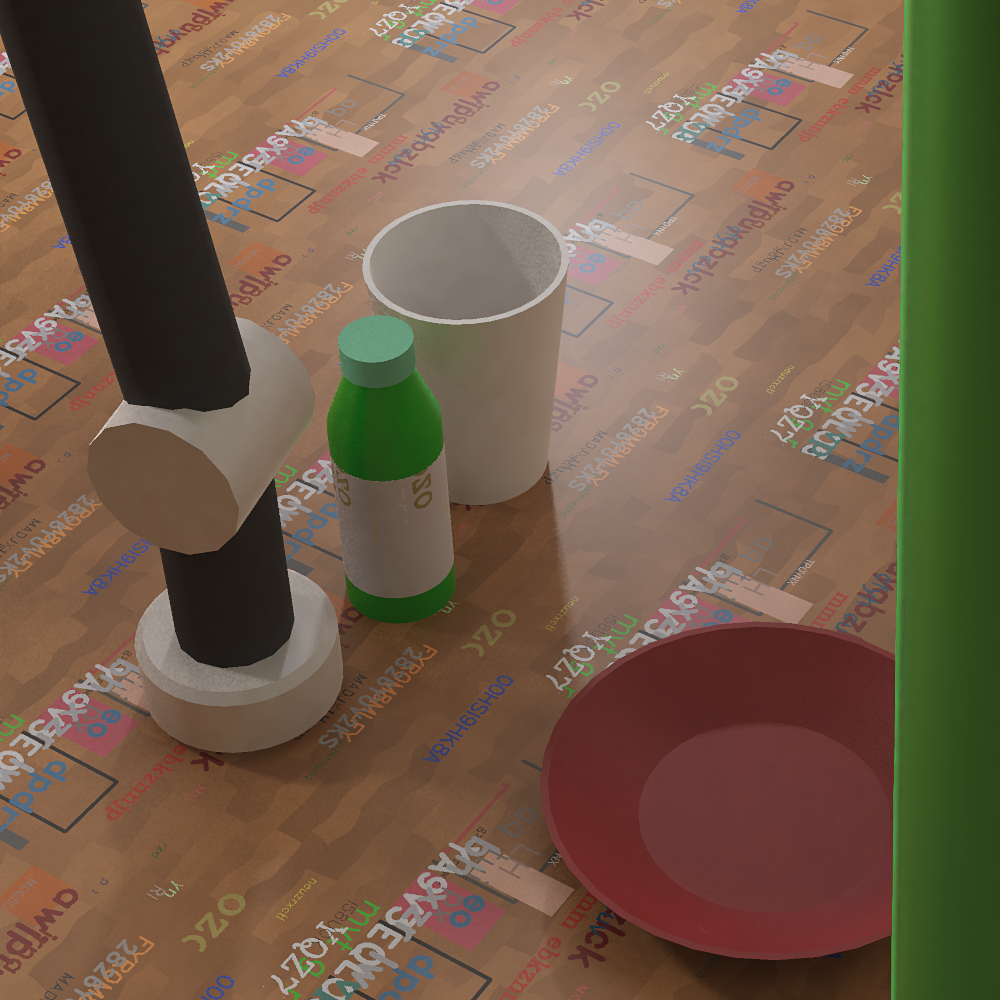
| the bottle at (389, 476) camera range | 1.042 m |
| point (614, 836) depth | 0.992 m |
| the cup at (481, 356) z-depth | 1.081 m |
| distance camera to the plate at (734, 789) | 1.014 m |
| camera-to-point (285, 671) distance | 1.031 m |
